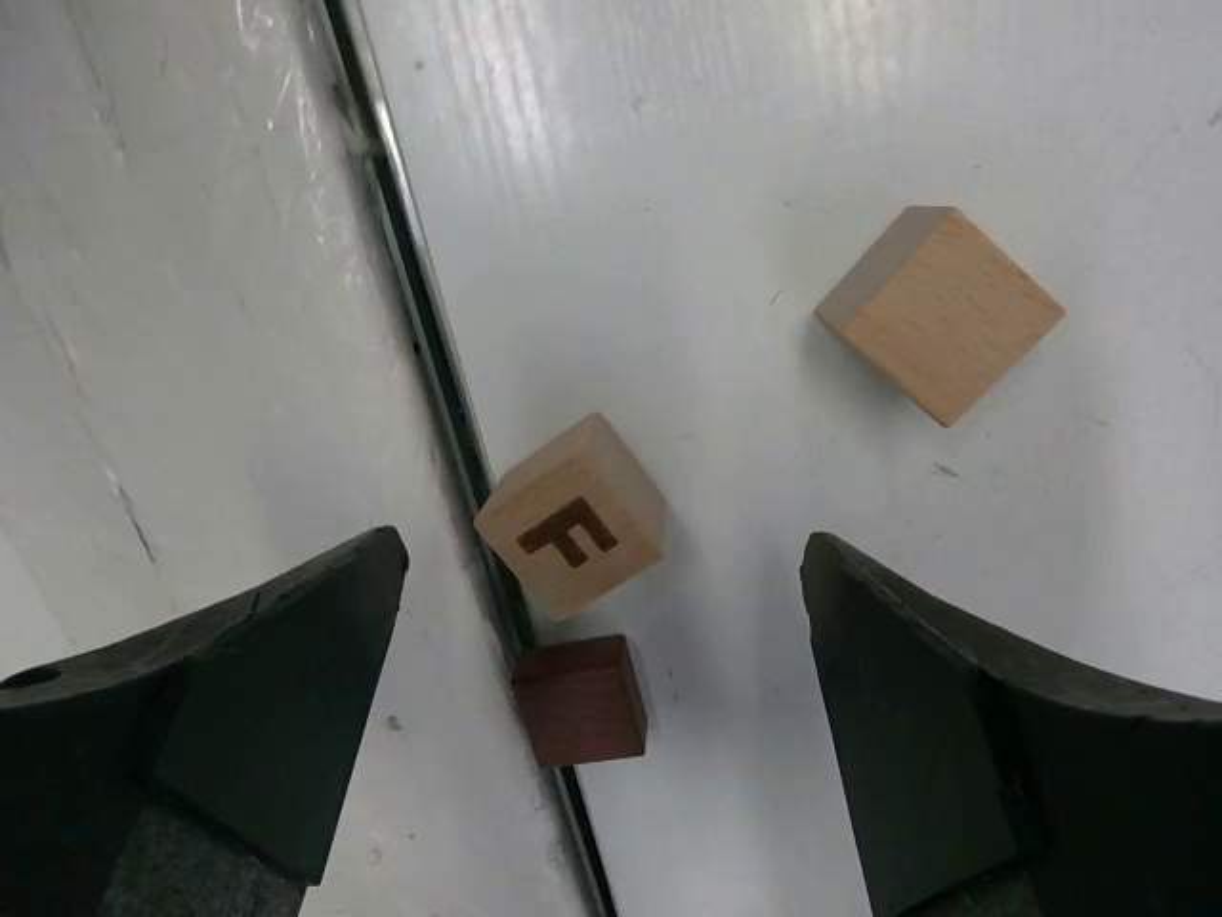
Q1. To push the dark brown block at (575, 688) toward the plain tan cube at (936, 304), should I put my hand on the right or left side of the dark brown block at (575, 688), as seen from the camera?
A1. left

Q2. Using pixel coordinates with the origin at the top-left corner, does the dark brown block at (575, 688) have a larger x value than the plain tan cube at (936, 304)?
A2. no

